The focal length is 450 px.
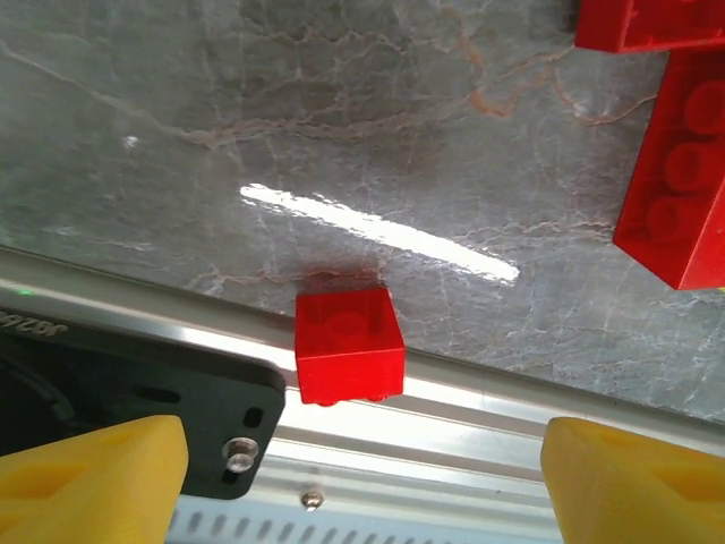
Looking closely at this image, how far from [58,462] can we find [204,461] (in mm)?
119

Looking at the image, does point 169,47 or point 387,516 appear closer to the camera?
point 169,47

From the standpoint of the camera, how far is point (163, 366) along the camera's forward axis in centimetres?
15.4

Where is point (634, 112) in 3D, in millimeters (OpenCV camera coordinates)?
(83, -48, 132)

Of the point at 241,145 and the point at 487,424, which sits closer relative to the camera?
the point at 241,145

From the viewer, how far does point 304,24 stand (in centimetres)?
11.1

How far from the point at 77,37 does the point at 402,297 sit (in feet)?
0.386

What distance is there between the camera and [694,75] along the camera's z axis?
0.117 m

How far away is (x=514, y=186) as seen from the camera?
0.140 m

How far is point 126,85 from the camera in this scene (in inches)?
4.48

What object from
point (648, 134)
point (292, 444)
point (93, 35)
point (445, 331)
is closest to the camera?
point (93, 35)

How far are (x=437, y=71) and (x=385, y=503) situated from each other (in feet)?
0.637

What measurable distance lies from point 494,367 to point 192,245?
124mm

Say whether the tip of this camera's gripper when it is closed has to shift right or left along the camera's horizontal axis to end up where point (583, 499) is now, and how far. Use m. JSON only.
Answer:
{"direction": "right", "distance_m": 0.039}

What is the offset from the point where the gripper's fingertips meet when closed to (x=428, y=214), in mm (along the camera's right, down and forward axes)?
(22, -53, 48)

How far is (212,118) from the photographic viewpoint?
120 mm

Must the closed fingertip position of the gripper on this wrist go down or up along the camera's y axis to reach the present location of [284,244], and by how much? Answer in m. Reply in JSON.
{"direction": "up", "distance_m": 0.044}

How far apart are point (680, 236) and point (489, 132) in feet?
0.200

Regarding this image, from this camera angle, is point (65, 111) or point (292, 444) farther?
point (292, 444)

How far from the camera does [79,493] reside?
62mm

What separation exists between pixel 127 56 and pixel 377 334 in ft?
0.325

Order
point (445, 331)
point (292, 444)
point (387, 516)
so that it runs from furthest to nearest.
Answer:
point (387, 516) > point (292, 444) > point (445, 331)

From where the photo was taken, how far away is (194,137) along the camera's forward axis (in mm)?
122

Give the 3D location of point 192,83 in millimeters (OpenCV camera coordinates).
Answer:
(-43, -49, 115)

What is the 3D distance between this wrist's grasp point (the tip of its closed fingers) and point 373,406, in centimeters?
9.2

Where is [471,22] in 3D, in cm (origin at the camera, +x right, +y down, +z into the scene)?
(3.0, -6.5, 11.5)

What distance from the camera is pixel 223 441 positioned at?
0.175m
